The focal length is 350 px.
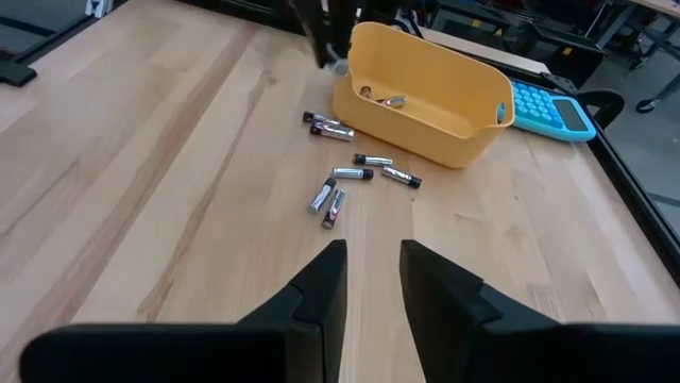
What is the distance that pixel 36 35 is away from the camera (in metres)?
0.394

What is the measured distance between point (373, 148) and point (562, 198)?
0.246 m

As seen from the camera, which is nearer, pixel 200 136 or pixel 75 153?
pixel 75 153

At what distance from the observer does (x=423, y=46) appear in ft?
1.488

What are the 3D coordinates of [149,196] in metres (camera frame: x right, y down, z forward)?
(-0.163, 0.003, 0.288)

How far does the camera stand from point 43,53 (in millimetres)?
377

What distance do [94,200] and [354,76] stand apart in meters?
0.340

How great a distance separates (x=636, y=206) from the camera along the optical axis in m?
0.434

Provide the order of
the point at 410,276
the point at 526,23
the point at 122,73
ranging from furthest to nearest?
1. the point at 526,23
2. the point at 122,73
3. the point at 410,276

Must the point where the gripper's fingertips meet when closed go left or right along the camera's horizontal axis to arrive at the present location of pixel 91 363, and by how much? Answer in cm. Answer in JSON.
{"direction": "left", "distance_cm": 3.7}

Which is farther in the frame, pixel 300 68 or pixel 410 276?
pixel 300 68

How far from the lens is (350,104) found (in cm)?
38.5

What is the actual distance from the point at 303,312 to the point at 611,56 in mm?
4884

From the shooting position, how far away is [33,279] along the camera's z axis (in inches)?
8.84

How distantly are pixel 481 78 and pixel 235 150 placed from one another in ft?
1.080

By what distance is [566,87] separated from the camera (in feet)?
1.972

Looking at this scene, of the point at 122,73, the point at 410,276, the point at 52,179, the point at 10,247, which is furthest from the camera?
the point at 122,73

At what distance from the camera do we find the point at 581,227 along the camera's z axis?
396 millimetres

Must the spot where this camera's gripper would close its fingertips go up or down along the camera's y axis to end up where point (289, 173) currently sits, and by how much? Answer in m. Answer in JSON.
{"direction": "up", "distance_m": 0.037}

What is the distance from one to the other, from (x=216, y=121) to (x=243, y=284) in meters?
0.194

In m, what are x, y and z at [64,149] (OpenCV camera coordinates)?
(-0.245, -0.038, 0.299)

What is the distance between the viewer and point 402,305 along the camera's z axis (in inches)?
10.83

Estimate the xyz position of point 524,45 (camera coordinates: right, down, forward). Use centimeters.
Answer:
(114.6, -92.3, 213.3)

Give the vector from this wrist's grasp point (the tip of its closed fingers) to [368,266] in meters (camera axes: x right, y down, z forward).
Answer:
(0.012, 0.045, 0.184)

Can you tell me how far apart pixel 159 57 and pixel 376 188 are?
0.319 meters

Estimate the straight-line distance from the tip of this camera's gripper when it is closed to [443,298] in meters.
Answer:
0.040

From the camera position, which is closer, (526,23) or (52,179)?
(52,179)
